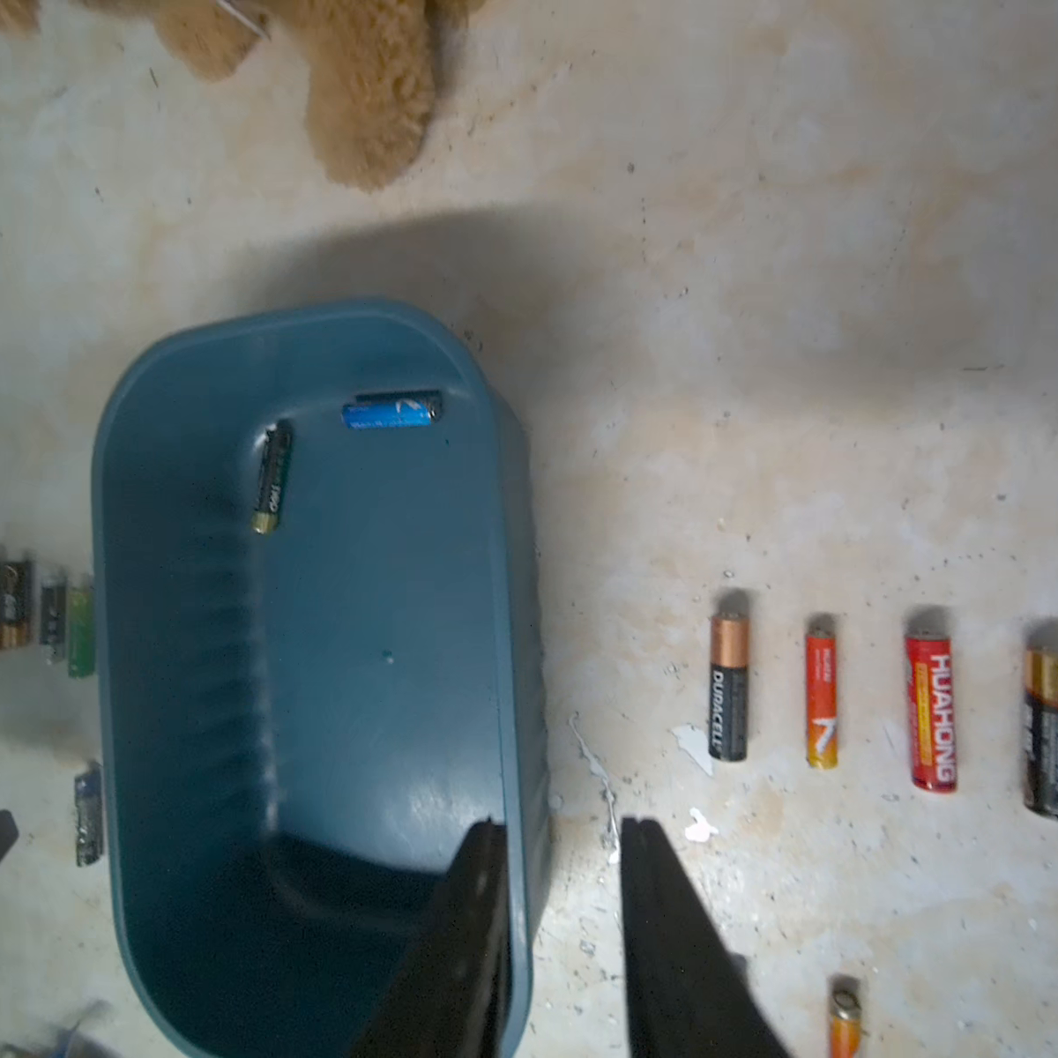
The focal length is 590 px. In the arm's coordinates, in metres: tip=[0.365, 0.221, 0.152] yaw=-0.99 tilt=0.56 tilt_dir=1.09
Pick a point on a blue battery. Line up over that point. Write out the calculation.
Blue battery: pixel (381, 409)
Spot straight below the gripper: (655, 672)
Gap right in the picture ~ -0.110 m
Gap up in the picture ~ 0.096 m
Picture right, in the arm's axes = (cos(yaw), sin(yaw)) = (cos(-0.99), sin(-0.99)) = (0.549, -0.836)
Picture up, in the arm's axes = (-sin(yaw), cos(yaw)) = (0.836, 0.549)
Move = gap right * picture right + gap up * picture up = -0.110 * (0.549, -0.836) + 0.096 * (0.836, 0.549) = (0.020, 0.145) m
Goal = tip + move = (0.365, 0.221) + (0.020, 0.145) = (0.385, 0.366) m
Distance to move = sqrt(0.020**2 + 0.145**2) = 0.146 m
Lined up before the move (within 0.02 m)? 0.146 >= 0.02, so no
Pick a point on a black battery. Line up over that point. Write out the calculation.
Black battery: pixel (1051, 666)
Spot straight below the gripper: (655, 672)
Gap right in the picture ~ 0.123 m
Gap up in the picture ~ 0.012 m
Picture right, in the arm's axes = (cos(yaw), sin(yaw)) = (cos(-0.99), sin(-0.99)) = (0.549, -0.836)
Picture up, in the arm's axes = (-sin(yaw), cos(yaw)) = (0.836, 0.549)
Move = gap right * picture right + gap up * picture up = 0.123 * (0.549, -0.836) + 0.012 * (0.836, 0.549) = (0.078, -0.096) m
Goal = tip + move = (0.365, 0.221) + (0.078, -0.096) = (0.443, 0.125) m
Distance to move = sqrt(0.078**2 + (-0.096)**2) = 0.124 m
Lined up before the move (within 0.02 m)? 0.124 >= 0.02, so no
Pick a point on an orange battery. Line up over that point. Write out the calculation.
Orange battery: pixel (822, 637)
Spot straight below the gripper: (655, 672)
Gap right in the picture ~ 0.058 m
Gap up in the picture ~ 0.017 m
Picture right, in the arm's axes = (cos(yaw), sin(yaw)) = (cos(-0.99), sin(-0.99)) = (0.549, -0.836)
Picture up, in the arm's axes = (-sin(yaw), cos(yaw)) = (0.836, 0.549)
Move = gap right * picture right + gap up * picture up = 0.058 * (0.549, -0.836) + 0.017 * (0.836, 0.549) = (0.046, -0.039) m
Goal = tip + move = (0.365, 0.221) + (0.046, -0.039) = (0.411, 0.182) m
Distance to move = sqrt(0.046**2 + (-0.039)**2) = 0.060 m
Lined up before the move (within 0.02 m)? 0.060 >= 0.02, so no
